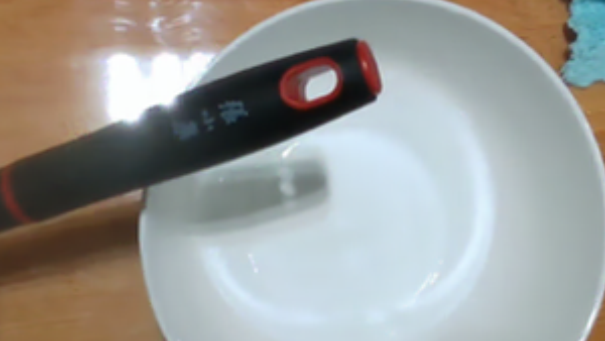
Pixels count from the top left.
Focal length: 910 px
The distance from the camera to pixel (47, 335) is 410 millimeters.
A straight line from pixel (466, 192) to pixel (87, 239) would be 177 millimeters long.
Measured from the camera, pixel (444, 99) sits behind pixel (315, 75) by 137 millimeters.
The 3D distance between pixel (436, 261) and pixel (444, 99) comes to 75 millimeters.
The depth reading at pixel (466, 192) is 426 millimeters.
